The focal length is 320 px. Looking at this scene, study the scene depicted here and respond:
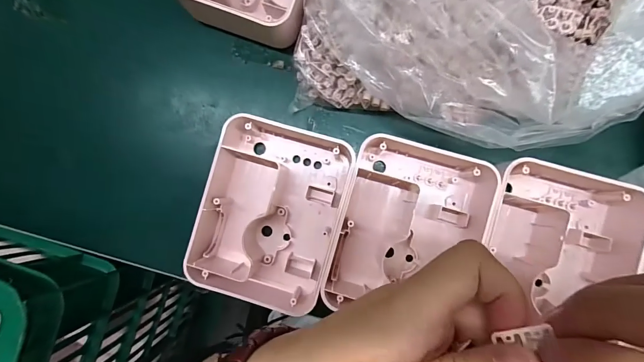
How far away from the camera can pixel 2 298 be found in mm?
201

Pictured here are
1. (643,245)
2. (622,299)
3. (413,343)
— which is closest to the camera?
(622,299)

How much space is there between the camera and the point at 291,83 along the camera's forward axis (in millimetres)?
268

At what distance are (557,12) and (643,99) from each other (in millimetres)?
81

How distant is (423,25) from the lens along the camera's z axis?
219 mm

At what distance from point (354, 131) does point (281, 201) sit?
85 mm

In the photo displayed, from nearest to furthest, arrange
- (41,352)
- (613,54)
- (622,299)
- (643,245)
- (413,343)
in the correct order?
(622,299) → (413,343) → (613,54) → (643,245) → (41,352)

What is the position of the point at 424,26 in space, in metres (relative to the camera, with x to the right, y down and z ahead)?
(0.070, -0.106, 0.219)

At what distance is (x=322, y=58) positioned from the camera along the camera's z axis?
9.54 inches

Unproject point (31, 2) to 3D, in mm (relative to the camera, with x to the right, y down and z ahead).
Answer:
(-256, -158, 283)

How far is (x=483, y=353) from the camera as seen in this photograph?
104 mm

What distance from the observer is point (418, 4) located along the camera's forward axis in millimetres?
217

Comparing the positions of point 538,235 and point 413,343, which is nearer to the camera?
point 413,343

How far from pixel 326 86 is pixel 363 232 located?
0.119 m

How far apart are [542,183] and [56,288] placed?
372mm

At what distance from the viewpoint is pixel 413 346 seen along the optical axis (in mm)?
108

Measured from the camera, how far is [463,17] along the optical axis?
0.696 ft

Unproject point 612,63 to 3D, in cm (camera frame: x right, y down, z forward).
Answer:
(15.6, -6.3, 17.2)

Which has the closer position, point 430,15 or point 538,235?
point 430,15

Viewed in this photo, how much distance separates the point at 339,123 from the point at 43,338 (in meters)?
0.273

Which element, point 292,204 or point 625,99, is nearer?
point 625,99

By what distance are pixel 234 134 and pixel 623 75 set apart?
0.250m

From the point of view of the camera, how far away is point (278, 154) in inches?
10.34
